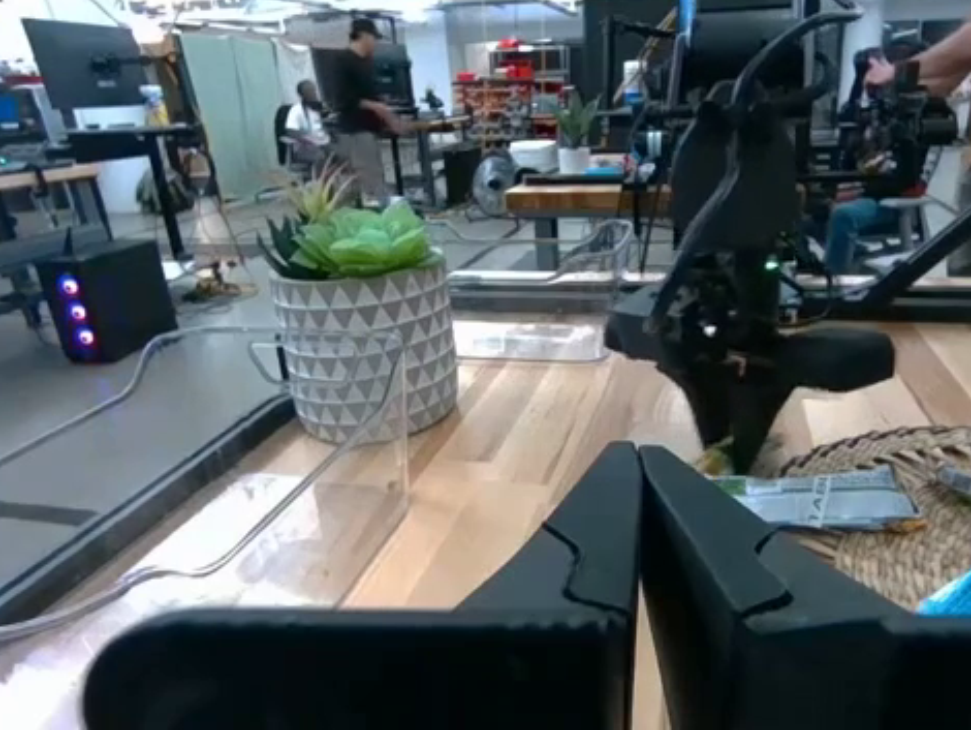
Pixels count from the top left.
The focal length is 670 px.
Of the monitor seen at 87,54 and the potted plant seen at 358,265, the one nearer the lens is the potted plant.
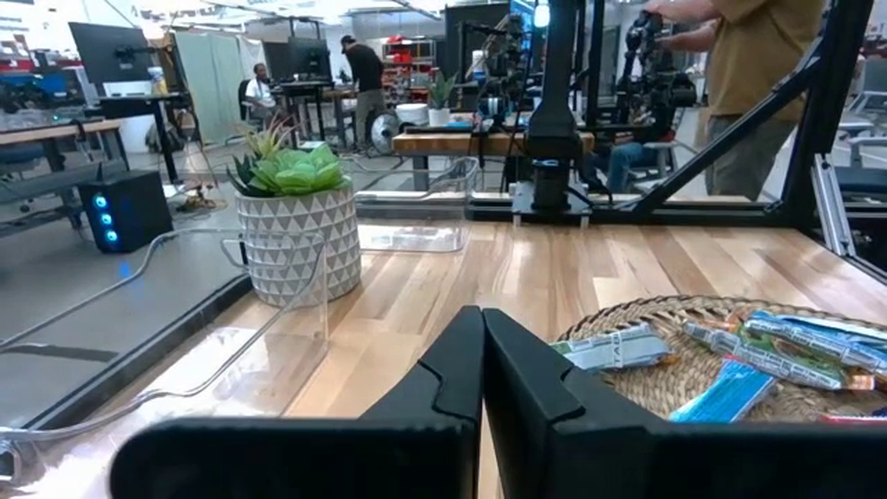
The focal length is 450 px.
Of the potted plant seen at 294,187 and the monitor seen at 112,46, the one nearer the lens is the potted plant.
